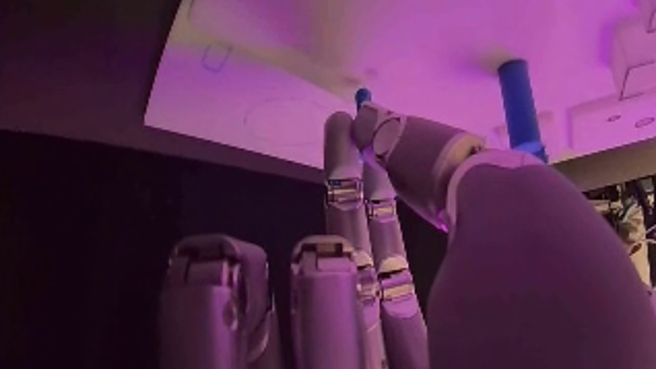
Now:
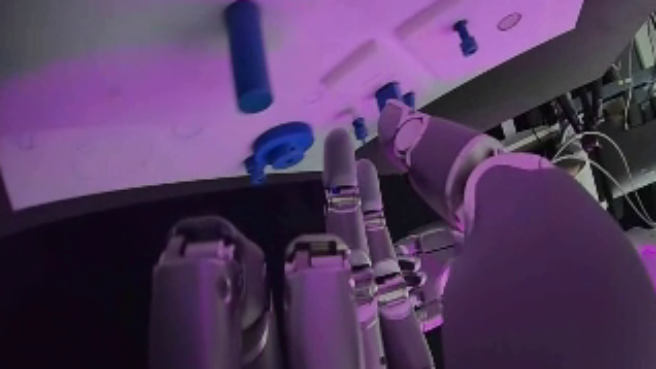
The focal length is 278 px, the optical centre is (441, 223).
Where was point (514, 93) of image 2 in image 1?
[612, 170]
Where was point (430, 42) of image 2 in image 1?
[587, 124]
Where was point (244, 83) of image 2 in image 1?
[526, 132]
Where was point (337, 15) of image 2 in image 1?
[546, 87]
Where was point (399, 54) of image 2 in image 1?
[559, 126]
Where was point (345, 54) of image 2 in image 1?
hidden
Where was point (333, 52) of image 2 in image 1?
hidden
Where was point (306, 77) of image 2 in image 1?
[490, 122]
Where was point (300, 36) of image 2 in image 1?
hidden
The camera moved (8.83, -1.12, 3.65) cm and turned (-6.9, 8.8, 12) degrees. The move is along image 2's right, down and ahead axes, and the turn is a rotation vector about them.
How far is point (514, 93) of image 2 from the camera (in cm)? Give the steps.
Same point in image 1: (612, 170)
Lens distortion: too large to triangulate
Depth by eye: about 48.7 cm
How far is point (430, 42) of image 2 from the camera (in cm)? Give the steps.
Same point in image 1: (587, 124)
Lens distortion: too large to triangulate
Depth by eye: about 20.1 cm
